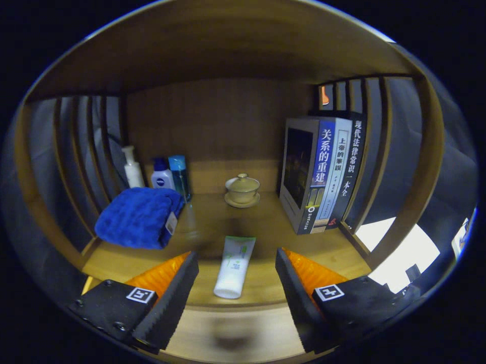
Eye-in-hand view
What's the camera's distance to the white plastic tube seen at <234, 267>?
20.0 centimetres

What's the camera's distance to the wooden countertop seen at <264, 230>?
32.3 centimetres

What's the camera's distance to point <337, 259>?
22.9 centimetres

